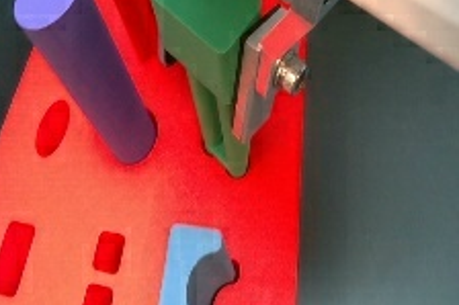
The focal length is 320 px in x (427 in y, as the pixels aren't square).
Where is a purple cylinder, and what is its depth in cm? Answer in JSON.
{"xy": [54, 7], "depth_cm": 14.0}
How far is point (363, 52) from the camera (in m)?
0.269
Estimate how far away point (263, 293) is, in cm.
17.3
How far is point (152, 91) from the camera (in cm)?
24.0
